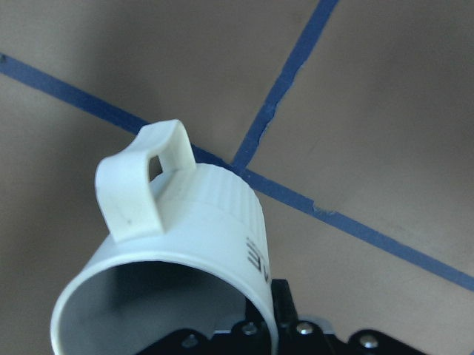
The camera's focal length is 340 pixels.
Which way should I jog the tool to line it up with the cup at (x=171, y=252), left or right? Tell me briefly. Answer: From what I can see, left.
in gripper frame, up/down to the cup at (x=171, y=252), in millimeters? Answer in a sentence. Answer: Nudge it 39 mm up.
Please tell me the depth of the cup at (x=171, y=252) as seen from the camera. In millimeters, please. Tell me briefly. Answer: 110 mm or so.
